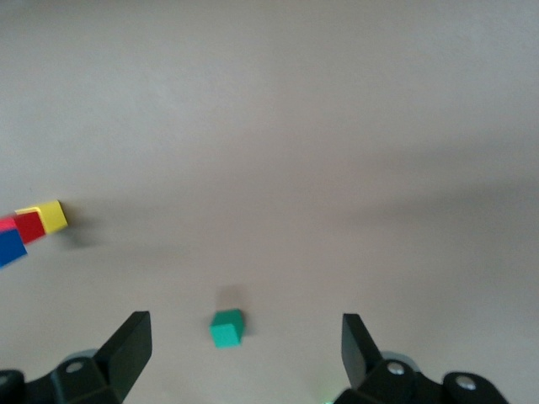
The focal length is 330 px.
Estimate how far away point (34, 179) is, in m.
0.601
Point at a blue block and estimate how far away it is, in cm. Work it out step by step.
Position in the image: (12, 246)
Edges: (13, 229), (13, 261)
Size in the image = 261 − 229 = 32 px
True size ≈ 5.1 cm
Depth = focal length × true size ÷ size in the image = 330 × 5.1 ÷ 32 = 52.6 cm
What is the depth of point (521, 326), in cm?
59.7
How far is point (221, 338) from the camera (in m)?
0.606
